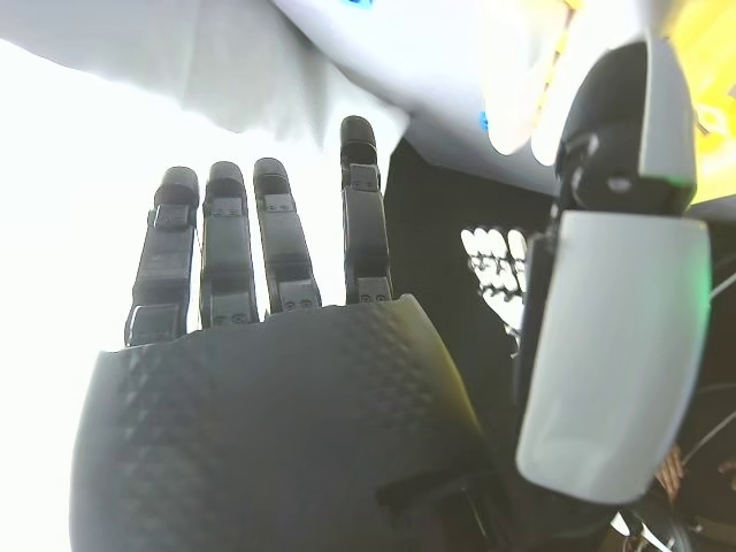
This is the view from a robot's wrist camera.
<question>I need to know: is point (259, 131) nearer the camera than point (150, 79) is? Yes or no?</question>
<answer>no</answer>
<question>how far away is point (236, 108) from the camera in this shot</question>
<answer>approximately 368 mm</answer>
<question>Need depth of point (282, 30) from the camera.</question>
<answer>approximately 384 mm</answer>
